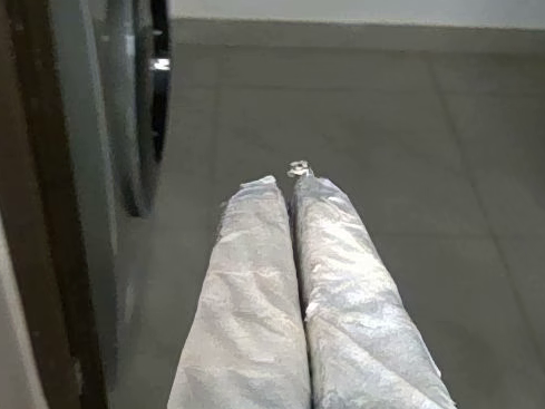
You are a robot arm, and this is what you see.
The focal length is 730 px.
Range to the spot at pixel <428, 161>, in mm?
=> 1783 mm
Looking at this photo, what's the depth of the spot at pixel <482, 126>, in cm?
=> 190.0 cm
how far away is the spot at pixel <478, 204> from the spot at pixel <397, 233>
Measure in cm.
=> 21.8 cm
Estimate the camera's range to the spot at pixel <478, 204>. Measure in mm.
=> 1671 mm
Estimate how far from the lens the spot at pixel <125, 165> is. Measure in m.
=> 0.974 m
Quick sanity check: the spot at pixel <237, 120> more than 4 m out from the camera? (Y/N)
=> N
